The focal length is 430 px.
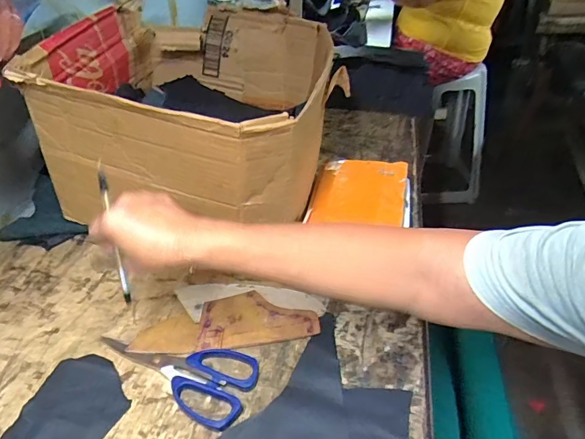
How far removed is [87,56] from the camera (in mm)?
608

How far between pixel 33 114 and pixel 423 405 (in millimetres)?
546

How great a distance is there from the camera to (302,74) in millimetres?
767

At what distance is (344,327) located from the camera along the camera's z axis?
1.656 feet

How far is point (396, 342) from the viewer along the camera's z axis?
488mm

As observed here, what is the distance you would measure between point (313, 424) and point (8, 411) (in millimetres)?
309

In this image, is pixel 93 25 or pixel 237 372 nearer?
pixel 237 372

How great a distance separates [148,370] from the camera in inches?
17.81

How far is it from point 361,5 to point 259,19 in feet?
3.547

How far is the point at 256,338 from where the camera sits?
485 mm

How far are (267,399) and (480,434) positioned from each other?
94.5cm

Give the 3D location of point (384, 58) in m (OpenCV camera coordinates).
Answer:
(0.206, -0.364, 0.974)

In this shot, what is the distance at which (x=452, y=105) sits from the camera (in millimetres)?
1945

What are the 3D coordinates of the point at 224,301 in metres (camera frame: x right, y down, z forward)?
(-0.085, 0.101, 0.521)

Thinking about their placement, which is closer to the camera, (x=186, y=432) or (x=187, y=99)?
(x=186, y=432)

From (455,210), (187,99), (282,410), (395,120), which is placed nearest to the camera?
(282,410)

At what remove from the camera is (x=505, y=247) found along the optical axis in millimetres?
303

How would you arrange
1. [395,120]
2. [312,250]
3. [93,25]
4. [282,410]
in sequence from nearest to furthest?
1. [312,250]
2. [282,410]
3. [93,25]
4. [395,120]

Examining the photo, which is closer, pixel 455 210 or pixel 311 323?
pixel 311 323

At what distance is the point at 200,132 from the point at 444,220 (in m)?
1.693

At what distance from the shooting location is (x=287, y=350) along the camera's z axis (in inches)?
18.69

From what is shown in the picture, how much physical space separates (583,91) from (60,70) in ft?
5.496

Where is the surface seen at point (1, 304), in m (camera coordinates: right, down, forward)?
(-0.378, 0.111, 0.524)
